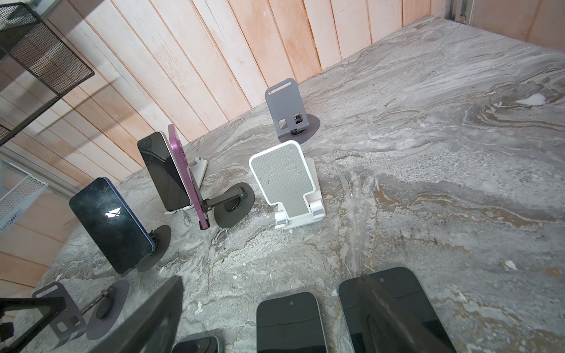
[request] Fingertip proximity: the black round stand at pixel (235,204) or the purple phone at pixel (186,171)?
[reply] The purple phone
